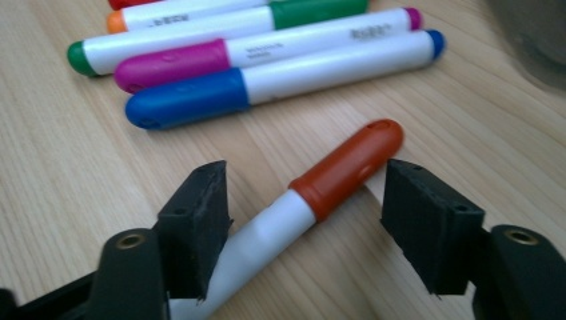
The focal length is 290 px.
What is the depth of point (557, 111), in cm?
12.5
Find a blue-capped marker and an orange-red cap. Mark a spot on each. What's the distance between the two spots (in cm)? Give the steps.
Blue-capped marker: pixel (186, 102), depth ≈ 10.9 cm
Orange-red cap: pixel (338, 175), depth ≈ 10.2 cm
Difference in the image plane ≈ 6.2 cm
Depth difference = 10.9 - 10.2 = 0.7 cm
Straight-line distance = sqrt(difference in the image plane^2 + depth difference^2) = sqrt(6.2^2 + 0.7^2) = 6.2 cm
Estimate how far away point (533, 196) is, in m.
0.110
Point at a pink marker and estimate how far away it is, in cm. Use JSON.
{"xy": [148, 70], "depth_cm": 11.4}
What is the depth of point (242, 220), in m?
0.106
